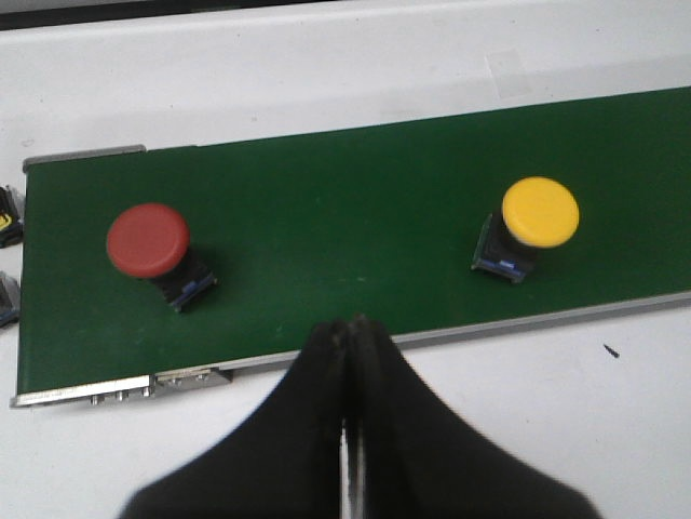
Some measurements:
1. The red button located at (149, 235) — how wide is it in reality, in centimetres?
3.9 cm
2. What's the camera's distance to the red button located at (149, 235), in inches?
10.5 in
